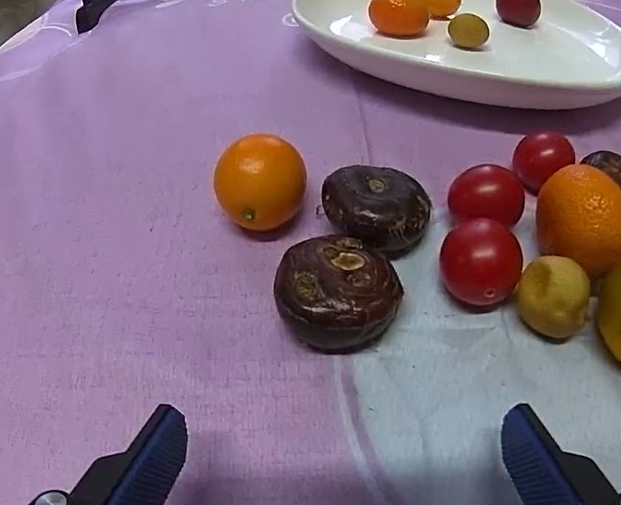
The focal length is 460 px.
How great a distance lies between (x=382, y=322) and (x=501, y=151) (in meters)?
0.128

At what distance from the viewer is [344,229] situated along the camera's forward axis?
168 millimetres

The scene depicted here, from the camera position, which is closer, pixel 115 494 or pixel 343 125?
pixel 115 494

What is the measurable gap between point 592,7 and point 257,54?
35.9 centimetres

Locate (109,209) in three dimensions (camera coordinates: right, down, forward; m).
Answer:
(-0.096, -0.022, 0.203)

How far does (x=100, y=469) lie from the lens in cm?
8.1

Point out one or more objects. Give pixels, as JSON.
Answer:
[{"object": "pale circle", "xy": [536, 397]}, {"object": "white plate", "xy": [536, 70]}]

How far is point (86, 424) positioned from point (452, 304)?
136 millimetres

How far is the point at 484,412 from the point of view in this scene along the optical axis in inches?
5.06

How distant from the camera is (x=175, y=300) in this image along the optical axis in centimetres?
16.6

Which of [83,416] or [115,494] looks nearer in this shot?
[115,494]

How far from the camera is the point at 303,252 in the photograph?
150mm

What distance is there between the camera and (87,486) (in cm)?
7.6

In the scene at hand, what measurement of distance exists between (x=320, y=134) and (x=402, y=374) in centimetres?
13.4

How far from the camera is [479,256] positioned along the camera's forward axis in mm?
143

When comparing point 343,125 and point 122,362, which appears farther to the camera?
point 343,125

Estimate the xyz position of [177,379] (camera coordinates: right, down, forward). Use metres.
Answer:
(-0.045, 0.042, 0.144)

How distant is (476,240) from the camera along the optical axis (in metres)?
0.145
